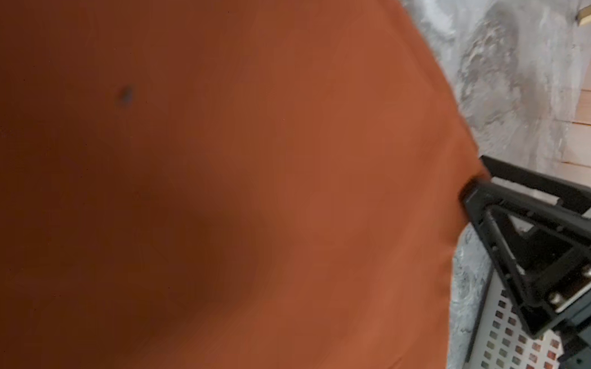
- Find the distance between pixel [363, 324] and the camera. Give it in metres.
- roughly 0.157 m
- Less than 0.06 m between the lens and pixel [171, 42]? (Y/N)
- N
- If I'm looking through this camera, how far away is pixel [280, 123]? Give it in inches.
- roughly 4.2 in
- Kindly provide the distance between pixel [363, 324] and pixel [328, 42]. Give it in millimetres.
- roughly 106 mm
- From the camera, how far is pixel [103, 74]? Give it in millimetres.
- roughly 78 mm
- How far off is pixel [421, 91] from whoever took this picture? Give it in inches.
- roughly 6.1 in
